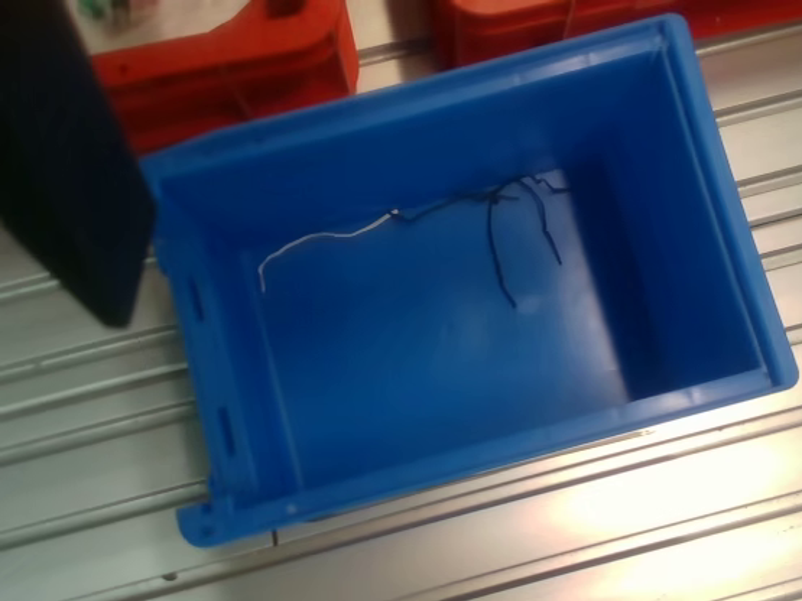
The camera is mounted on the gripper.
Along the camera's viewing axis, the blue box at pixel (464, 275) is 449 mm out.
The overall length of the blue box at pixel (464, 275) works out to 234 mm.
The blue box at pixel (464, 275) is roughly 149 mm across.
